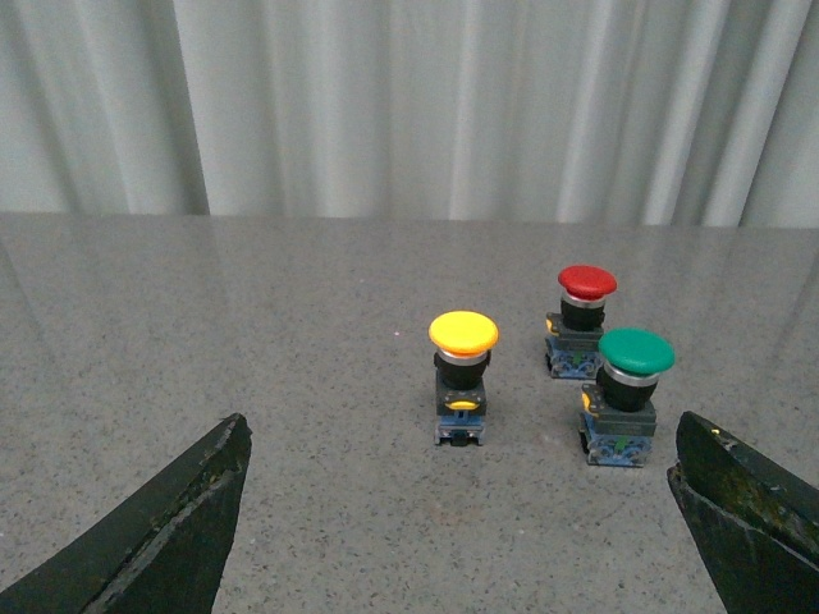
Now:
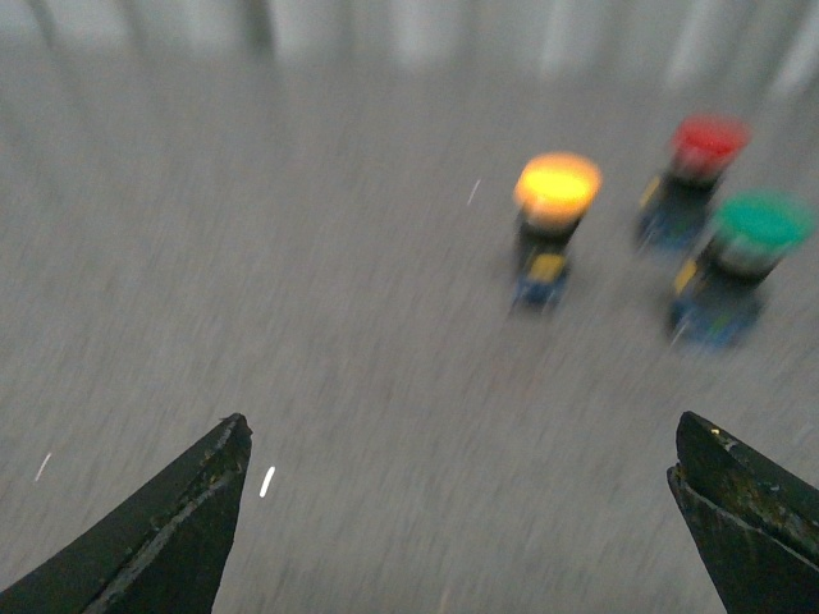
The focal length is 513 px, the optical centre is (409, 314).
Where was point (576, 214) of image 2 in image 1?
[483, 357]
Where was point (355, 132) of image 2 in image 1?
[283, 288]
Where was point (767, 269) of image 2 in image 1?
[647, 394]
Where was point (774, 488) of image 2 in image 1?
on the gripper
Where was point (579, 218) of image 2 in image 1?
[486, 360]
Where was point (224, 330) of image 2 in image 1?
hidden
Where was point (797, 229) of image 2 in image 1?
[662, 360]
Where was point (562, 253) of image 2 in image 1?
[476, 394]
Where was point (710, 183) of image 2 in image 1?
[596, 318]
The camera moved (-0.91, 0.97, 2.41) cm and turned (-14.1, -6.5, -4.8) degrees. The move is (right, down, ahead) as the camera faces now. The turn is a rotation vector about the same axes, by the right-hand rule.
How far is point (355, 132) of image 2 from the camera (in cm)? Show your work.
Same point in image 1: (283, 288)
Lens distortion: small
Without the rotation = (283, 288) rotated by (14.1, 6.5, 4.8) degrees = (347, 151)
Shift in y = 151 - 132 = 19 px
Pixels from centre = 151 - 314 = -163 px
Depth = (focal length · move down - pixels from centre · move ahead) / shift = (513 · 0.97 - (-163) · 2.41) / 19 = (497.61 - (-392.83)) / 19 = 890.44 / 19 = 46.9 cm
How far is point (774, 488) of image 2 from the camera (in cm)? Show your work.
Same point in image 1: it moves with the camera, so can't triangulate
Depth by eye ≈ 7.5 cm
